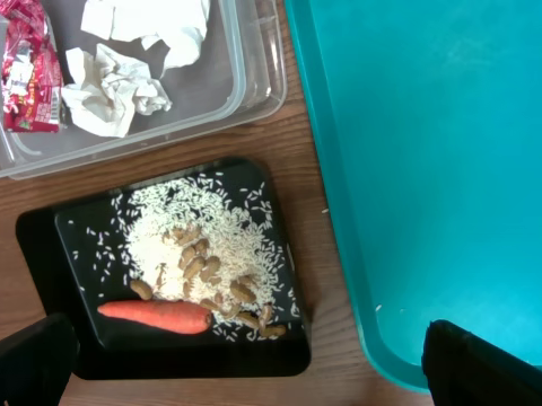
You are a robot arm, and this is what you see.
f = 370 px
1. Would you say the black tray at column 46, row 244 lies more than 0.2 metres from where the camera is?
Yes.
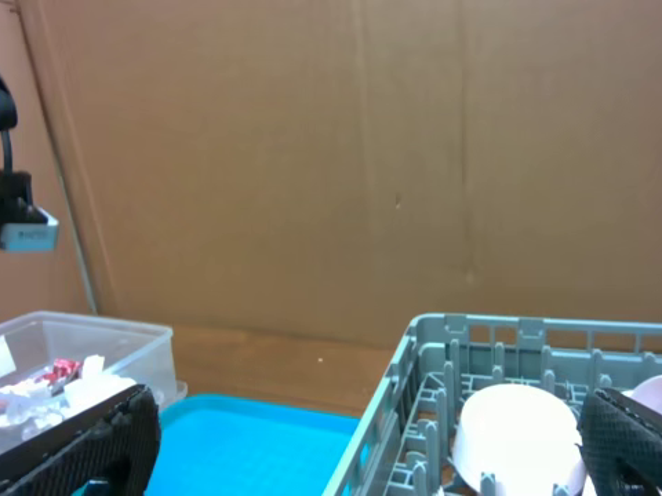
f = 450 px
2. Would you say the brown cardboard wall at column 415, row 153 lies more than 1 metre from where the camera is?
No.
